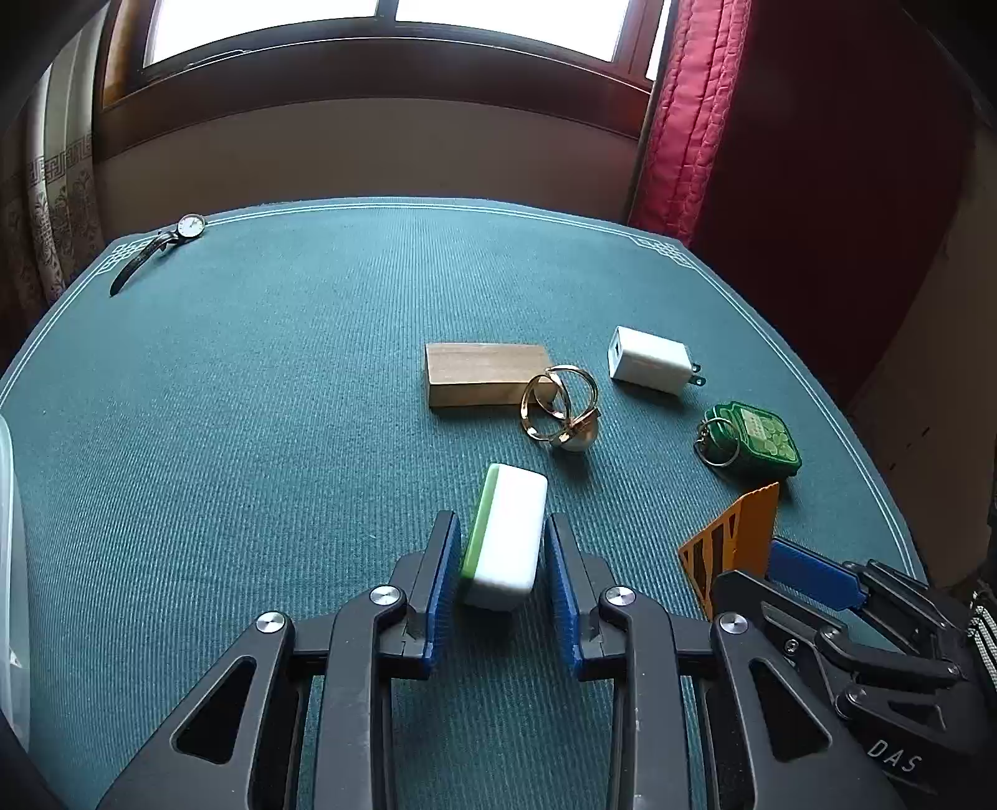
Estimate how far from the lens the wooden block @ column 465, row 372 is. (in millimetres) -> It's 162 mm away.
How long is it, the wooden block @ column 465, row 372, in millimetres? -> Around 48 mm, longest side.
